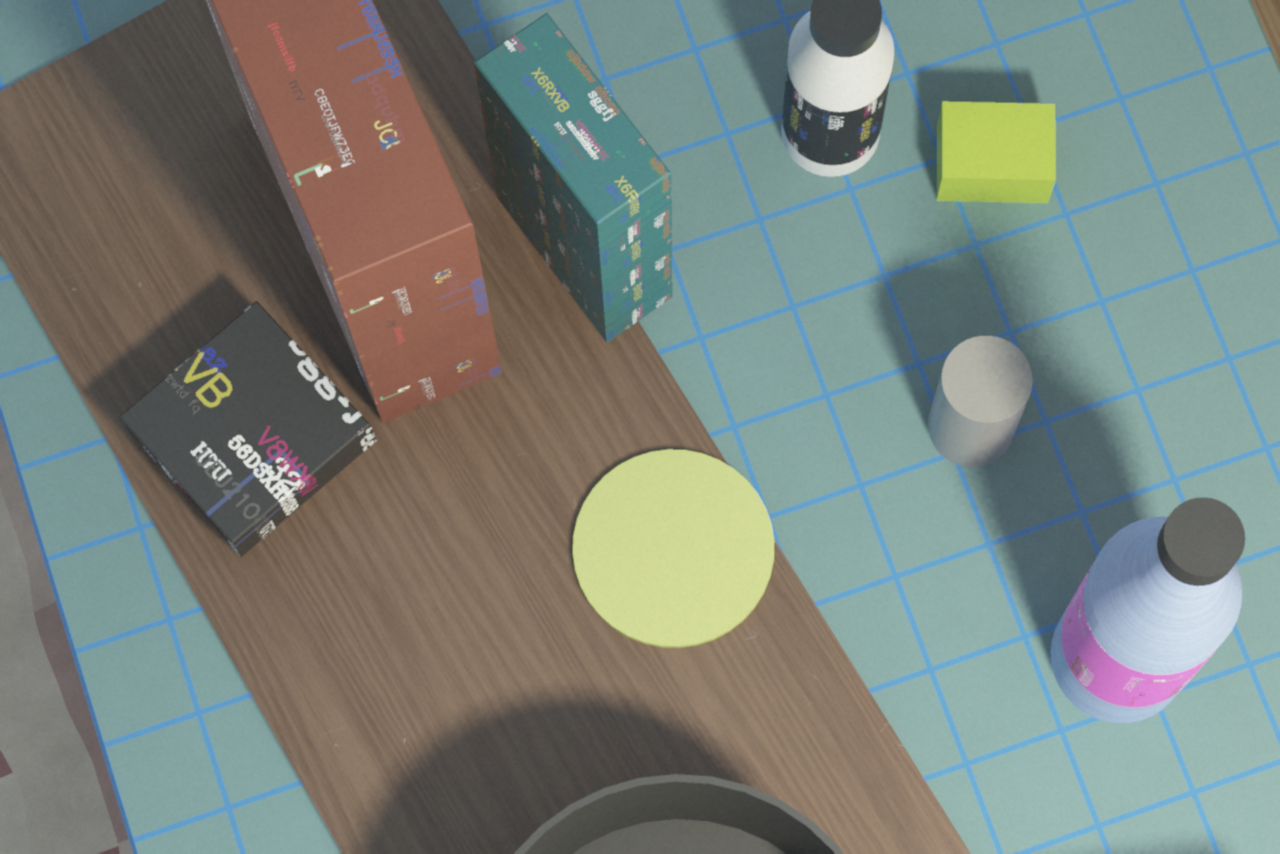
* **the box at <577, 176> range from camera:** 125cm
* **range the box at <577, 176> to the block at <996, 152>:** 24cm
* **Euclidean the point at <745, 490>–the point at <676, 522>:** 3cm
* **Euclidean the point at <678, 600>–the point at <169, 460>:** 23cm
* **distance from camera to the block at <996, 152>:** 140cm
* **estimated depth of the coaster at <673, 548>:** 138cm
